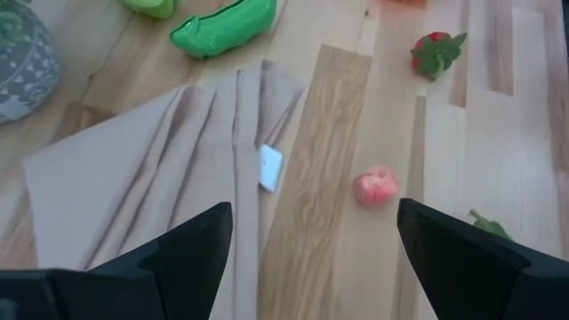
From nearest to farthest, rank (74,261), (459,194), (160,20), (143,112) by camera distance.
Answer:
(74,261), (143,112), (459,194), (160,20)

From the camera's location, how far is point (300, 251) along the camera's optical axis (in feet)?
0.64

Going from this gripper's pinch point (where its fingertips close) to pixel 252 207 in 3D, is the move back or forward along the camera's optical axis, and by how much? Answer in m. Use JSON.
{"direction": "forward", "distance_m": 0.075}

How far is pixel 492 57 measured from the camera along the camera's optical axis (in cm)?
26.7

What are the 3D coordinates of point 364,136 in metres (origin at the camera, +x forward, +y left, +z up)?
(0.227, -0.061, 0.021)

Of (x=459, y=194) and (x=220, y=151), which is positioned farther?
(x=459, y=194)

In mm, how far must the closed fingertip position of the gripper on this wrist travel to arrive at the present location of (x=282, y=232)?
93

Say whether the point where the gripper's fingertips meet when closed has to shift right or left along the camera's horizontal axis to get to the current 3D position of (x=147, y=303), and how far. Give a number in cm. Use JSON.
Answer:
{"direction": "left", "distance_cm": 3.7}

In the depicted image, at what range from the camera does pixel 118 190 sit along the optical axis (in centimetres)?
17.0

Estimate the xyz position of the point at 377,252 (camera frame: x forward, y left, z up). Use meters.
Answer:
(0.198, -0.062, -0.062)

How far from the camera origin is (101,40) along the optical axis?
23.5 centimetres

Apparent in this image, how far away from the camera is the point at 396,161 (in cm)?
22.3

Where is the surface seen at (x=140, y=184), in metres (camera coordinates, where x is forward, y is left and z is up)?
(0.174, 0.090, -0.013)

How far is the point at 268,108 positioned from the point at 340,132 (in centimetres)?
5.9

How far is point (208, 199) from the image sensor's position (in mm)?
183

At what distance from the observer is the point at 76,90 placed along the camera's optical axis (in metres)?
0.22

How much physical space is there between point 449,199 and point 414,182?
0.03m

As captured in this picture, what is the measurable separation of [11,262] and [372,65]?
0.969 feet

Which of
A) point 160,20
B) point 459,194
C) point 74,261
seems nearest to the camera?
point 74,261

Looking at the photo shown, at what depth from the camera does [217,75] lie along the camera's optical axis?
0.23m

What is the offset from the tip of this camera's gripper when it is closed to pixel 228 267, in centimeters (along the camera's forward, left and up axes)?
(6.2, 4.5, -4.3)

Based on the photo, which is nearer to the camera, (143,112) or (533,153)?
(143,112)

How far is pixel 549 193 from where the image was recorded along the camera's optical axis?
0.23 meters

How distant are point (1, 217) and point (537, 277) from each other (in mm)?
266

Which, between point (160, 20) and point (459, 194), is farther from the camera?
point (160, 20)

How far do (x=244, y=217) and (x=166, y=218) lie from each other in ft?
0.15

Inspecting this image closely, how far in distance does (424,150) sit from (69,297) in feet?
0.78
